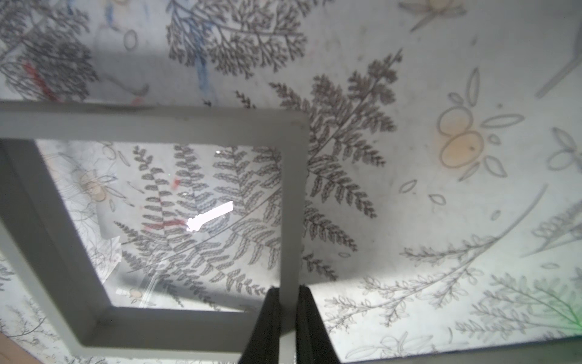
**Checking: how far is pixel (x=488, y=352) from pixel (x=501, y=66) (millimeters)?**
132 millimeters.

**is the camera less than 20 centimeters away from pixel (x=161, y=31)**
Yes.

